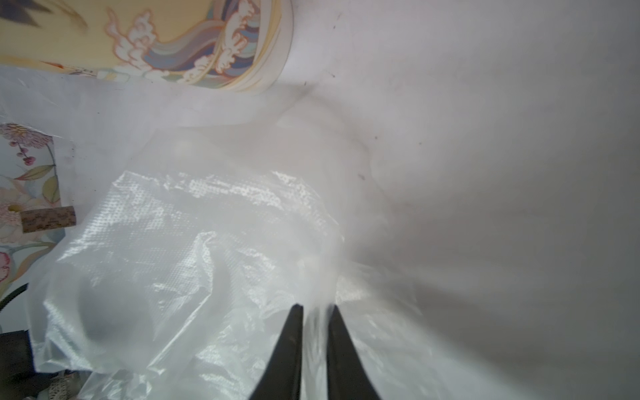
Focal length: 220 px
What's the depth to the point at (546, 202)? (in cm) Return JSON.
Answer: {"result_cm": 6.8}
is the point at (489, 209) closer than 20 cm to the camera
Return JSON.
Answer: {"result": true}
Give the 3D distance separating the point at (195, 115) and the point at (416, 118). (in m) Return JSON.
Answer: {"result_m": 0.140}
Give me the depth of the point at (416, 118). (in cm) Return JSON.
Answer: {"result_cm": 8.4}
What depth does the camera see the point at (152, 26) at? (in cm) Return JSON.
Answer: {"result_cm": 7.6}
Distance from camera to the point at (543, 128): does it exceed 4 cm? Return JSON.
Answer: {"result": true}
